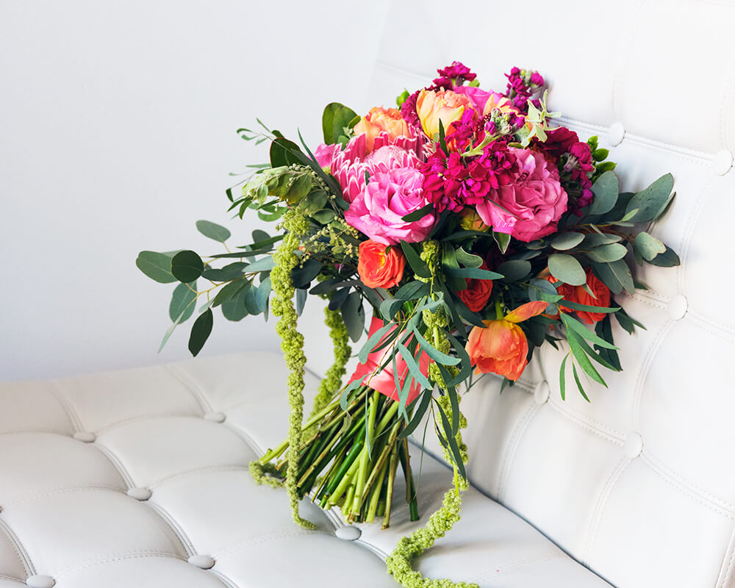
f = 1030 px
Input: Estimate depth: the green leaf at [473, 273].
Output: about 100.2 centimeters
